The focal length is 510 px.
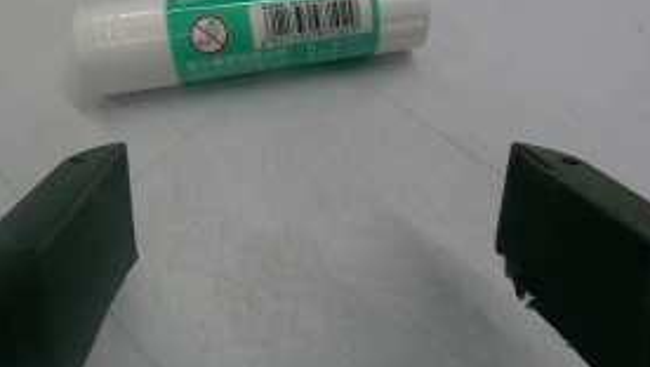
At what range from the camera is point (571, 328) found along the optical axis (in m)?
0.084

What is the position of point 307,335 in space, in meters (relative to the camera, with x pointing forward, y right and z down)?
(0.117, -0.004, 0.034)

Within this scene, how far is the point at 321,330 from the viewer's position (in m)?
0.118

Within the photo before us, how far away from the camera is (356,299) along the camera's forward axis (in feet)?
0.399

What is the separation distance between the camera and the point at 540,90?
0.502 ft

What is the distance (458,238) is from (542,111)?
48 millimetres

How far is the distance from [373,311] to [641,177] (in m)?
0.079

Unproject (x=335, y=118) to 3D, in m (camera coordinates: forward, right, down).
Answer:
(0.145, 0.003, -0.018)

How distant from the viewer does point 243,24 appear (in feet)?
0.433

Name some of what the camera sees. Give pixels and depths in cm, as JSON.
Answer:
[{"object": "glue stick", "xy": [248, 29], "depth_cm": 13.2}]

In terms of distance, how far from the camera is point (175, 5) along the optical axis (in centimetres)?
13.0

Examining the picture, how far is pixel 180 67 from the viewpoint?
13.4cm

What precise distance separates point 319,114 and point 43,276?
0.097 m

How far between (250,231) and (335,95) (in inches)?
1.91

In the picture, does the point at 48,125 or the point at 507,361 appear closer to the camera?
the point at 507,361

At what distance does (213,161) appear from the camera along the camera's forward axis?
0.450 ft

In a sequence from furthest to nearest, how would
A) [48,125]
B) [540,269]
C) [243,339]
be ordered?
[48,125] > [243,339] > [540,269]
